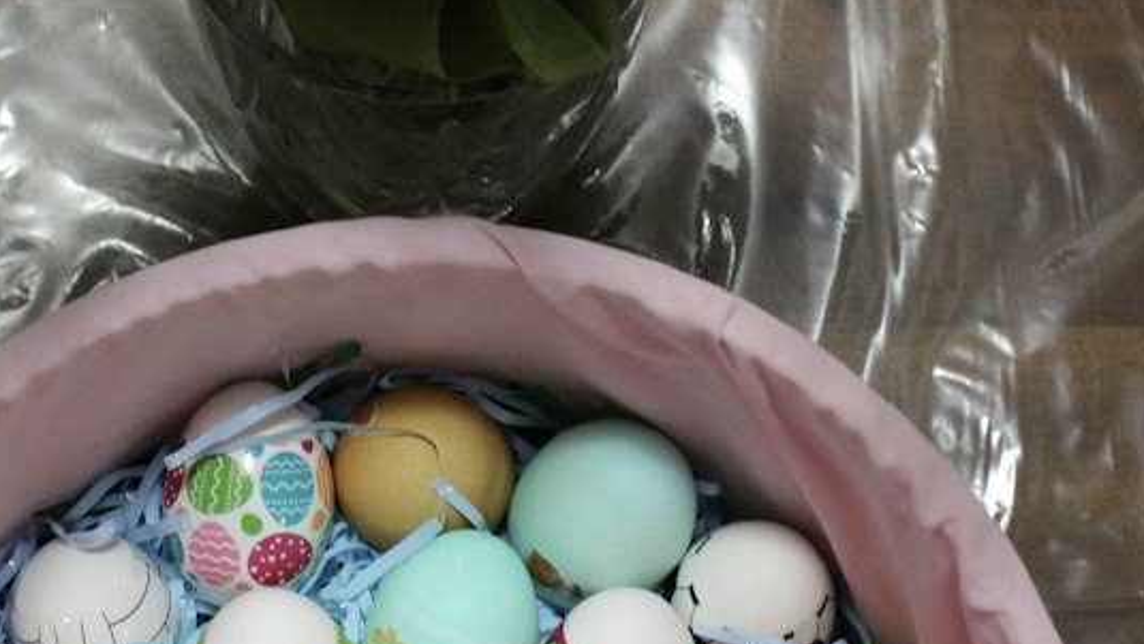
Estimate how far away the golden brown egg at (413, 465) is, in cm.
65.7
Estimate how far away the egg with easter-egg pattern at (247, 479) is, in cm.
64.5
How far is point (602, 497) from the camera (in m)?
0.643
